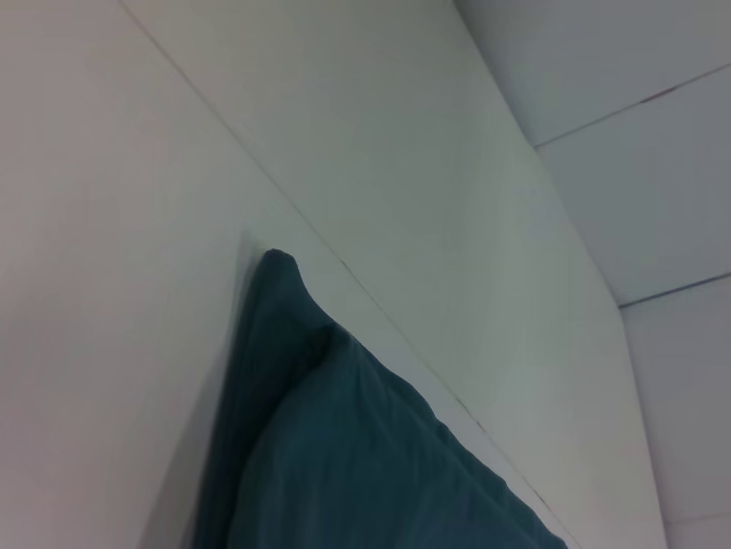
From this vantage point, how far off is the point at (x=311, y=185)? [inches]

15.3

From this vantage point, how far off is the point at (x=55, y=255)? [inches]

8.8

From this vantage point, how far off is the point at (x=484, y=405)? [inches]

20.1

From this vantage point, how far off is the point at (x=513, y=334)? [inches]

24.7

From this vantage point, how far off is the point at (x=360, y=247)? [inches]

16.5

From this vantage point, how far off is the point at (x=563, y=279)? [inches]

35.1

